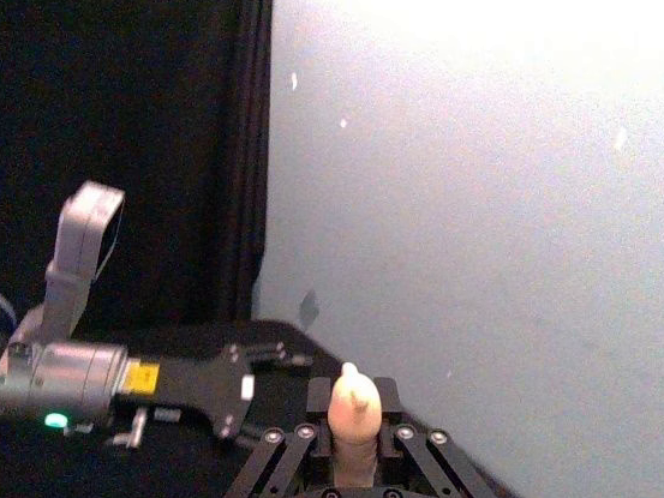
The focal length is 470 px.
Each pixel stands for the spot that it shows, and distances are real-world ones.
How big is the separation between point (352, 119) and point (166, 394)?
51.2 cm

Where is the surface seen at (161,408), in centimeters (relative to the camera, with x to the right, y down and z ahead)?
(-12.2, 11.4, 33.7)

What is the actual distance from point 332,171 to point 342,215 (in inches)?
3.16

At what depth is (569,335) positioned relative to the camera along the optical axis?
442 millimetres

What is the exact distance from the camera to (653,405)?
0.383 meters

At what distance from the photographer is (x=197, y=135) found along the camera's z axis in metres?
0.920

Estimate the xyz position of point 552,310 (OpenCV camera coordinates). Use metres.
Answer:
(0.212, 0.059, 0.455)

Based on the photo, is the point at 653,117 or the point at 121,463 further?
the point at 121,463

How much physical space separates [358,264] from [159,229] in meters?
0.426

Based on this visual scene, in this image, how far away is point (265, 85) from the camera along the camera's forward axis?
949 millimetres

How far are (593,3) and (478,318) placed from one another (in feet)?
1.069

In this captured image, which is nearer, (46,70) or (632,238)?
(632,238)

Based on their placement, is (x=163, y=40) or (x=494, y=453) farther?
(x=163, y=40)

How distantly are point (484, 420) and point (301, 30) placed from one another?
2.304 ft

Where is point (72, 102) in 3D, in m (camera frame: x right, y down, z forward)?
(-0.436, -0.247, 0.784)

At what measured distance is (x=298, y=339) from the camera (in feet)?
2.717

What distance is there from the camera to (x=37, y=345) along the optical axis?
1.013 ft

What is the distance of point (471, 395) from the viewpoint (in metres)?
0.541

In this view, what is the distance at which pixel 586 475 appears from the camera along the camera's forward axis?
43.1 cm

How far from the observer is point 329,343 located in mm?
795

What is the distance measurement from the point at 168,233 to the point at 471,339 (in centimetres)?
63.0

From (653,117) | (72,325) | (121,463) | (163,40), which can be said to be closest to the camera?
(72,325)

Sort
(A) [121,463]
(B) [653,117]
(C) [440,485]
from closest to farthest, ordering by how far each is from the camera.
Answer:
1. (C) [440,485]
2. (B) [653,117]
3. (A) [121,463]
